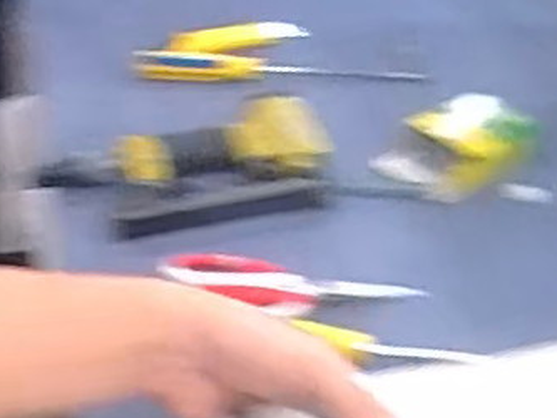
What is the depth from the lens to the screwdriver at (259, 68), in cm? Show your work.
Opposite edges: (135, 71), (420, 73)
Real size across the line of sight ≈ 30.0 cm
Size in pixels = √((420 - 135)² + (73 - 71)²) = 285 px
Focal length ≈ 940 px
Depth = focal length · real size / size in pixels = 940 · 30.0 / 285 = 98.9 cm
